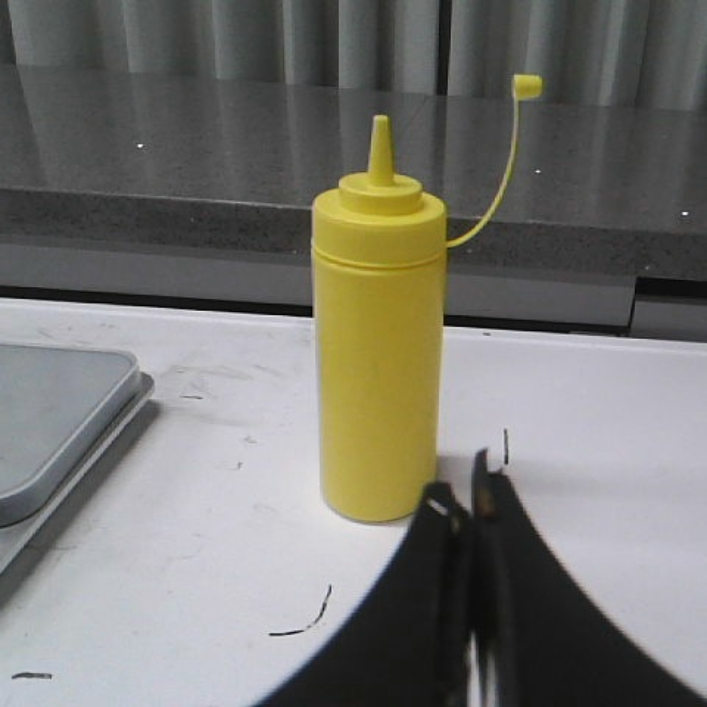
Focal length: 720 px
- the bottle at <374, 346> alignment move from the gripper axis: left 1.6 inches and down 1.9 inches
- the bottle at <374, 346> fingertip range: 8.6 inches
